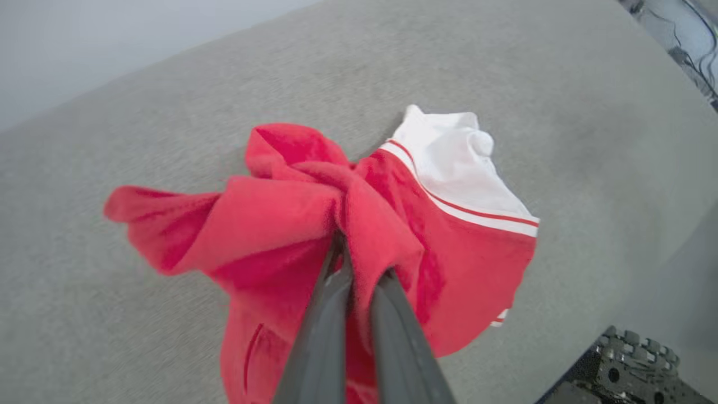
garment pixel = (460, 253)
